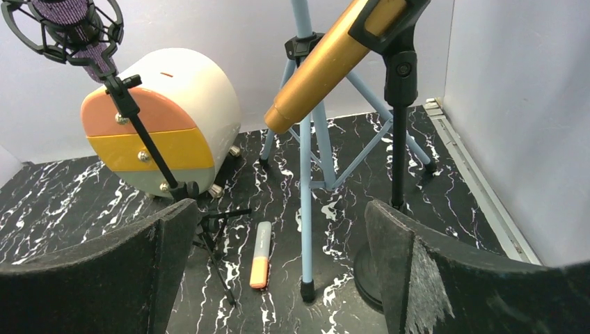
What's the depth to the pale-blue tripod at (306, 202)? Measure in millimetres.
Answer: 383 millimetres, roughly.
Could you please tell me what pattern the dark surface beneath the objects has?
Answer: White marble-like veining
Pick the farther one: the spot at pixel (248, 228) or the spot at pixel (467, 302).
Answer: The spot at pixel (248, 228) is deeper.
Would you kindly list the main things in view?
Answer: Microphone on a stand, rounded striped container, pale-blue tripod, gold tube in a black holder, orange-and-grey handled item, two dark gripper fingers
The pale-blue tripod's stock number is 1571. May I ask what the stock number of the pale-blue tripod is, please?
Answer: 1571
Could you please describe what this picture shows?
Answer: Two dark gripper fingers reach over a dark surface holding a microphone on a stand, a rounded cream container with coloured bands, a pale-blue tripod, a gold tube in a black holder and a small orange-and-grey item.
